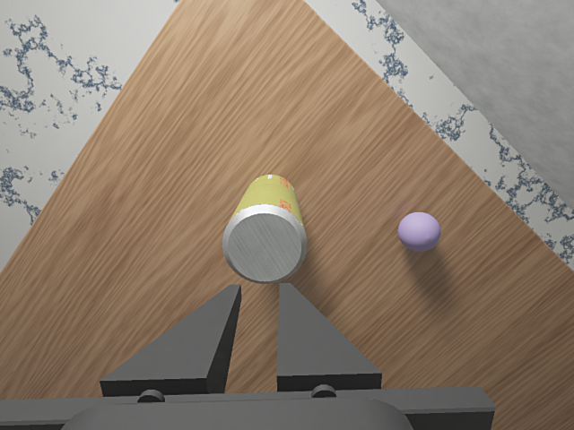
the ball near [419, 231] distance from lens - 0.285 m
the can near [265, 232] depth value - 0.180 m
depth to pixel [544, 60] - 0.606 m
